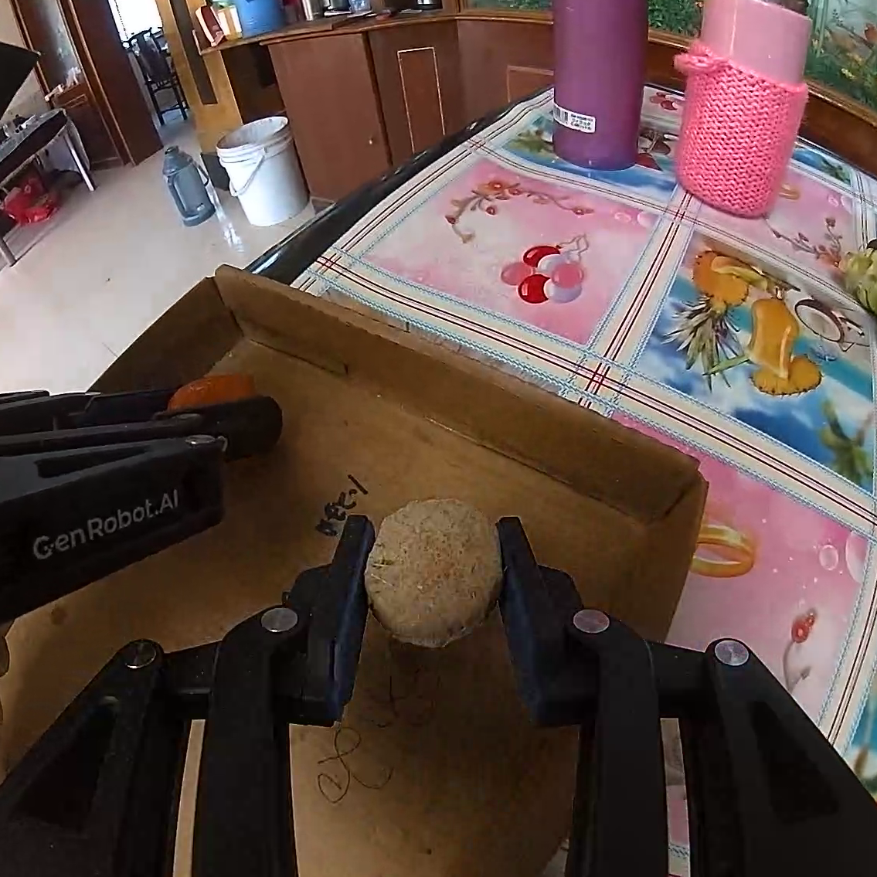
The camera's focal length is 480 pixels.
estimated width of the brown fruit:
3 centimetres.
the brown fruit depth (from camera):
9 centimetres.
